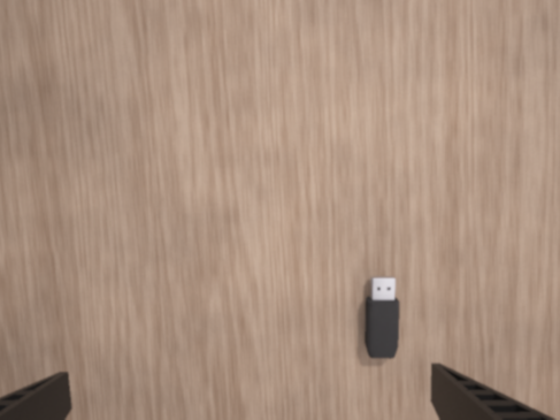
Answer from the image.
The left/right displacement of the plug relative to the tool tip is 0.062 meters to the right.
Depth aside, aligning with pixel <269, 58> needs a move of 0.002 meters to the right and 0.113 meters up.
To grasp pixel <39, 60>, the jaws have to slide left.
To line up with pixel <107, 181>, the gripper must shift left.
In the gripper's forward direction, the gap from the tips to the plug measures 0.090 meters.
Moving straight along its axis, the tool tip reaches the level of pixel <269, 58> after 0.104 meters.
